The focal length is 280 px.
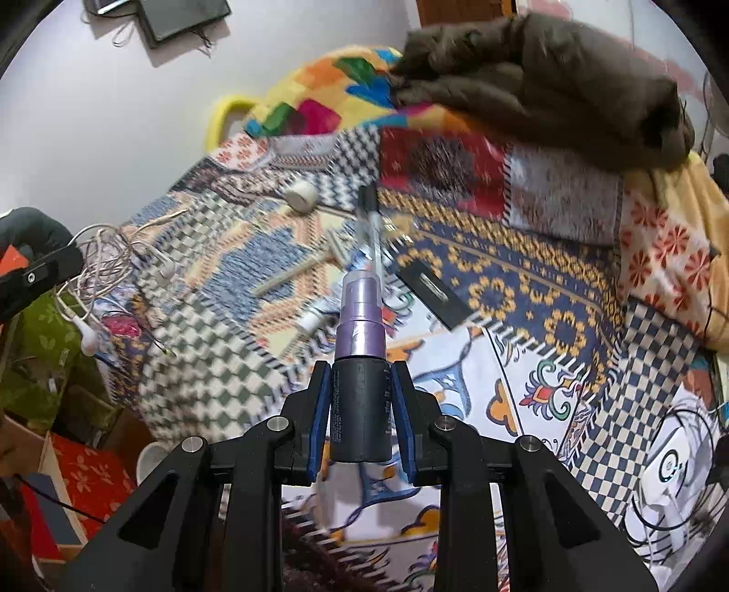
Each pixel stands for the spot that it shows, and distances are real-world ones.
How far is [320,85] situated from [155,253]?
52.6cm

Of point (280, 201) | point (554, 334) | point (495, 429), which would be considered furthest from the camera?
point (280, 201)

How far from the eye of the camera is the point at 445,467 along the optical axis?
62 millimetres

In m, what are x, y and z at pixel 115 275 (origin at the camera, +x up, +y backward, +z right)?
(0.042, -0.334, -0.397)

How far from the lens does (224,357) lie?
240 millimetres

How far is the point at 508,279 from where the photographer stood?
0.219 m

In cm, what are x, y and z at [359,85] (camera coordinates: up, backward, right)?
(50.7, -51.9, 0.8)

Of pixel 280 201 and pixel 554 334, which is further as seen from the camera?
pixel 280 201

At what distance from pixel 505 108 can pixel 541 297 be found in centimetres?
23.2

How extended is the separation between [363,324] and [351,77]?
0.699m

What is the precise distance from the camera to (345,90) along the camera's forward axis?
1.669ft

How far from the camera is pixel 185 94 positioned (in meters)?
0.802

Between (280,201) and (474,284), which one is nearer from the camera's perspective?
(474,284)

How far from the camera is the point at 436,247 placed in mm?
257

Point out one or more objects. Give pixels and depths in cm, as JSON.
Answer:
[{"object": "black spray bottle", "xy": [359, 410], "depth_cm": 10.0}]

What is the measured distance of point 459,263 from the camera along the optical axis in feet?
0.787

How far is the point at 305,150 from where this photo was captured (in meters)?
0.522

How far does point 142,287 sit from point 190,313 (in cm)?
15.8
